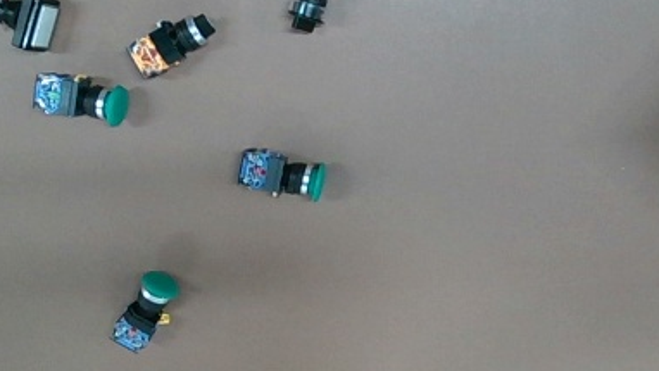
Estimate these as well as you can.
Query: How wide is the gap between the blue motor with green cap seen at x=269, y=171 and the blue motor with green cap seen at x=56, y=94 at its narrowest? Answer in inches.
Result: 4.4
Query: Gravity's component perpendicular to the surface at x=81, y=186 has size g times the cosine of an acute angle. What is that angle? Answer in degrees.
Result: 0
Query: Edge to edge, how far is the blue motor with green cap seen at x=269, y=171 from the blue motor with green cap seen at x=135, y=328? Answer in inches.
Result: 4.7
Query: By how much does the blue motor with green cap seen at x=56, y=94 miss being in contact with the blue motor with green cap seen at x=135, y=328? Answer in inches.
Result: 5.7
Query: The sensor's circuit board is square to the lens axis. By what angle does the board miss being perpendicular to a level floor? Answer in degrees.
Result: 78
